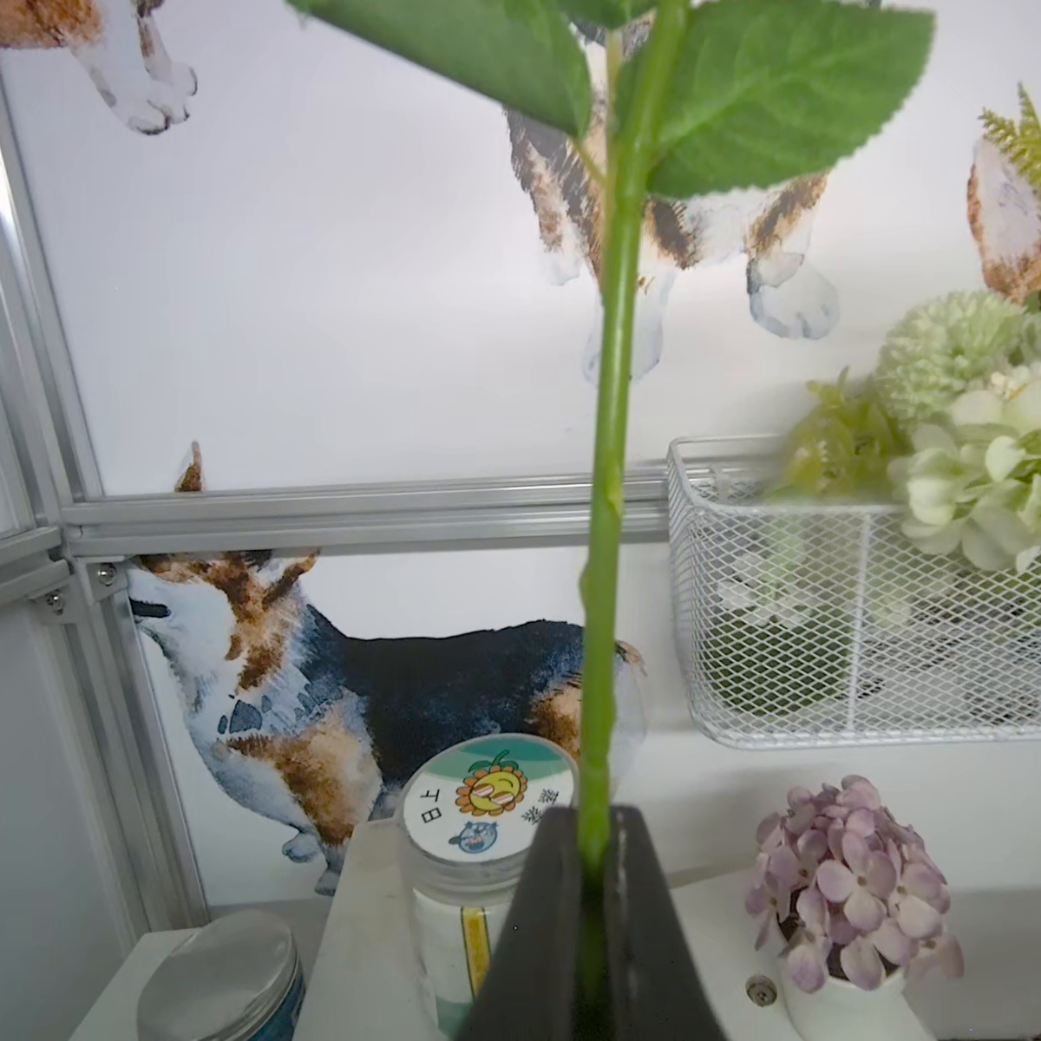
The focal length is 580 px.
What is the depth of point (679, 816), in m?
0.429
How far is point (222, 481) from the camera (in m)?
0.378
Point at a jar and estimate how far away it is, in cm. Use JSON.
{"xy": [224, 991], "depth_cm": 25.9}
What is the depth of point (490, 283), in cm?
35.2
